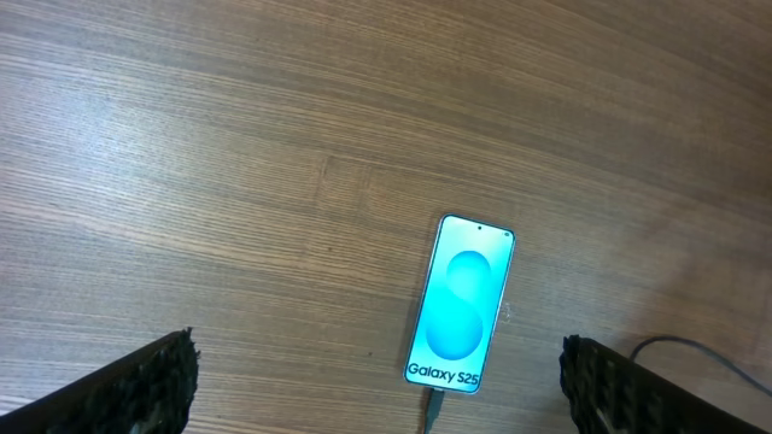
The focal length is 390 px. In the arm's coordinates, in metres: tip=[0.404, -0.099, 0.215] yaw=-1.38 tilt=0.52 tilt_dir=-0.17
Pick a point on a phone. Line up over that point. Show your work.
Phone: pixel (461, 305)
Spot straight below the gripper: (329, 265)
Gap right in the image ≈ 0.110 m
Gap up in the image ≈ -0.035 m
Image right, in the arm's axes = (cos(yaw), sin(yaw)) = (cos(-1.38), sin(-1.38)) = (0.190, -0.982)
Image up, in the arm's axes = (-sin(yaw), cos(yaw)) = (0.982, 0.190)
Move = gap right × image right + gap up × image up = 0.110 × (0.190, -0.982) + (-0.035) × (0.982, 0.190) = (-0.013, -0.115) m
New position = tip + move = (0.404, -0.099) + (-0.013, -0.115) = (0.391, -0.214) m
Distance to move = √((-0.013)² + (-0.115)²) = 0.116 m
Lined up before moving (within 0.02 m)? 0.116 ≥ 0.02, so no
